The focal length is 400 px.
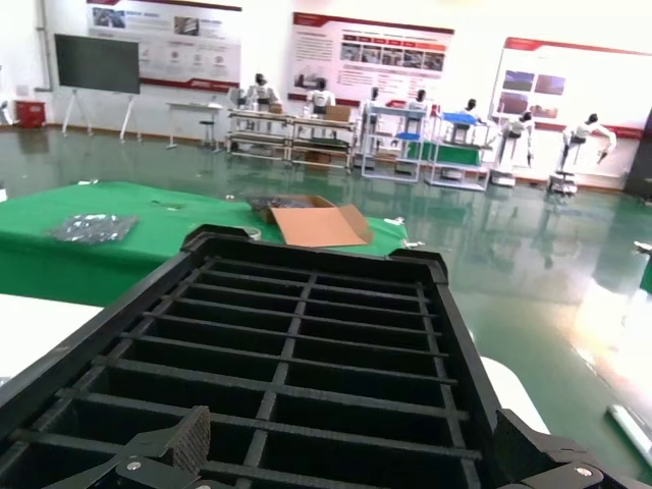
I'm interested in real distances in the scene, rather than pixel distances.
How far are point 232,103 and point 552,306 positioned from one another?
5.533 meters

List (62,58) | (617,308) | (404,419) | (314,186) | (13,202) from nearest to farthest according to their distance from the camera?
1. (404,419)
2. (13,202)
3. (617,308)
4. (314,186)
5. (62,58)

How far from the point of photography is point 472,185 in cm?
598.8

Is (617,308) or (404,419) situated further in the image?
(617,308)

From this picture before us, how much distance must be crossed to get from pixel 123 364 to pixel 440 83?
6769 millimetres

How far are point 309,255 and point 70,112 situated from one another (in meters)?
7.740

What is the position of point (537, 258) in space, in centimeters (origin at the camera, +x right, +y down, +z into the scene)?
(193.3, 10.3, 366.8)

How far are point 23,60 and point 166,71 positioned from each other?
6.764 feet

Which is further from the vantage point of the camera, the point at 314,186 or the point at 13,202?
the point at 314,186

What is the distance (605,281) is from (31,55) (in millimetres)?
8163

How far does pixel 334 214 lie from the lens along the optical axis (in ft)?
4.203

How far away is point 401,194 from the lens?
5.437 meters

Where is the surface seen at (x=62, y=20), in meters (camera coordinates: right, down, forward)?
(-4.141, -3.531, 6.155)

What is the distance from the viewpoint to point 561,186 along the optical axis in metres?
6.241

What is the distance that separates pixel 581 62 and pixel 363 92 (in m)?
3.312

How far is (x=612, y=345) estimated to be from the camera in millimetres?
2359

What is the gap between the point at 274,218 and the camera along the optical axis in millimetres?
1236

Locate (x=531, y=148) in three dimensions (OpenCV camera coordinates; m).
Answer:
(3.166, -1.542, 6.179)

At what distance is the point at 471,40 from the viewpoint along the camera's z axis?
6.043m

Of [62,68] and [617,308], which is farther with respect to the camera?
[62,68]

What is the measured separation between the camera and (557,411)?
1774 mm

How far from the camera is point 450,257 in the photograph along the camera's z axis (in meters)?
3.441

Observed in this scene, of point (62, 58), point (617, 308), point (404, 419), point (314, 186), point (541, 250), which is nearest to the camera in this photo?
point (404, 419)
